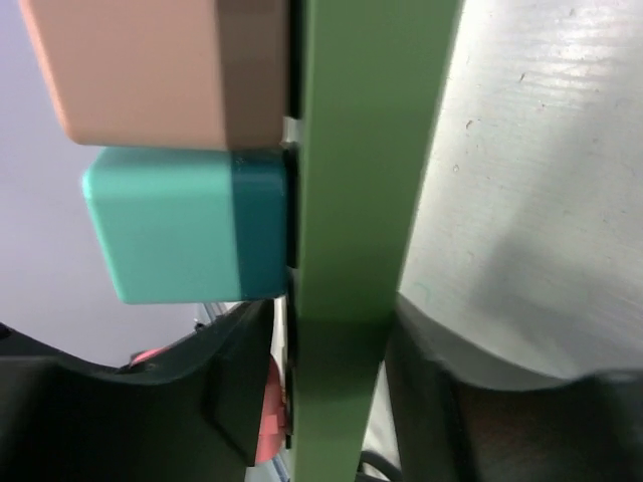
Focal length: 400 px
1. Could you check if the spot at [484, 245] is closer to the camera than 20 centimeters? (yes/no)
yes
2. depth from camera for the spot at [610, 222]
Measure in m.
Somewhere near 0.118 meters.
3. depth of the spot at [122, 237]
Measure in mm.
About 88 millimeters.
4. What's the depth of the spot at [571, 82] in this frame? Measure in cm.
Close to 12.5 centimeters.
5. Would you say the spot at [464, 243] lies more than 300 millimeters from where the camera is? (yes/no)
no
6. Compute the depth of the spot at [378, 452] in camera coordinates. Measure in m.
Depth: 0.249 meters.
